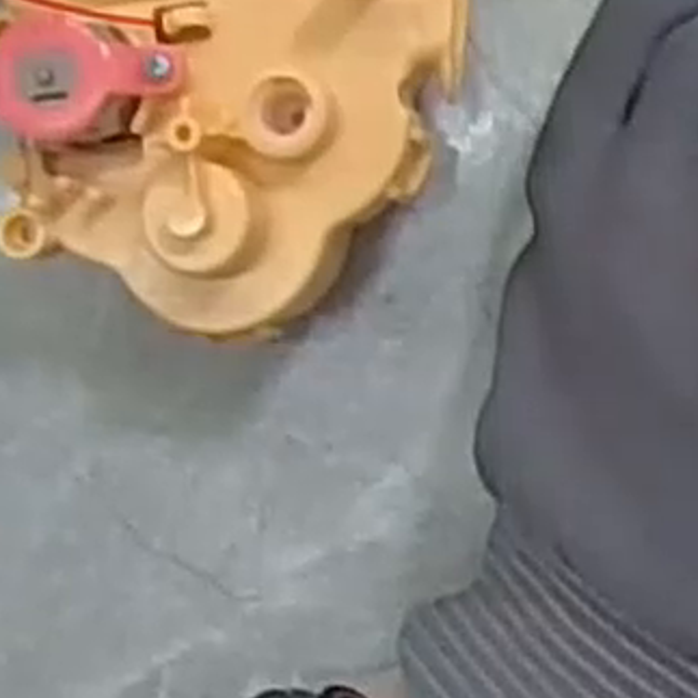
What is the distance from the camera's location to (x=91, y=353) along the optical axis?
269 mm

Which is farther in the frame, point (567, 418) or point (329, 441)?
point (329, 441)

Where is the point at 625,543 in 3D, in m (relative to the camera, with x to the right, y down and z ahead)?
(0.036, 0.025, 0.201)

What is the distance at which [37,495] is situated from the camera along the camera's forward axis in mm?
271

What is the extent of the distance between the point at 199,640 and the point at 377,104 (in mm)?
98

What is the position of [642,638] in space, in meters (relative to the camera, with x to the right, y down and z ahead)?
(0.038, 0.037, 0.201)

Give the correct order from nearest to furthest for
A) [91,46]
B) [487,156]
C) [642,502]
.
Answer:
[642,502] → [91,46] → [487,156]

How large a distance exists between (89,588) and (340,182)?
0.283 feet

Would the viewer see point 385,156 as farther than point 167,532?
No

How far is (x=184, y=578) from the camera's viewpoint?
268 millimetres

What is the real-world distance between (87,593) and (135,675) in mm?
16

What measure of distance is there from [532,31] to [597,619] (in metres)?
0.099

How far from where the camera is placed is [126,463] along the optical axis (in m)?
0.269

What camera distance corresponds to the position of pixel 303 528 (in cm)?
26.3

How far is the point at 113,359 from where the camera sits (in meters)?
0.268

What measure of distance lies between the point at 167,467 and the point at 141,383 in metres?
0.015

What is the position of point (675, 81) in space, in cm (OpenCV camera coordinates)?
(4.6, -3.8, 21.6)

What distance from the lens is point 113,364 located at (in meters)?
0.268

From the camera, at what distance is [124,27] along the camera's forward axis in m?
0.230

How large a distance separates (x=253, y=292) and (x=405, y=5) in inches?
1.88

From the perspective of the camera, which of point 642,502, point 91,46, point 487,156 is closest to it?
point 642,502

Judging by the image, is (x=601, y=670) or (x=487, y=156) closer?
(x=601, y=670)

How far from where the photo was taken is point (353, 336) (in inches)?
10.22
